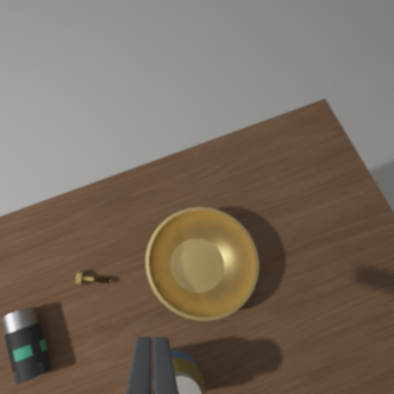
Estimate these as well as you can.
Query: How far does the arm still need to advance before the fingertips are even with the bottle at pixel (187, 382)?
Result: Approximately 2.8 inches.
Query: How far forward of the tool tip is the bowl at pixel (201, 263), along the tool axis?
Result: Approximately 7.4 inches.
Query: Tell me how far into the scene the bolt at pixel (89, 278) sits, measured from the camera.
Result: Approximately 12.6 inches.
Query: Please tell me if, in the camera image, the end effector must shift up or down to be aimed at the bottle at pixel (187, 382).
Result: Down.
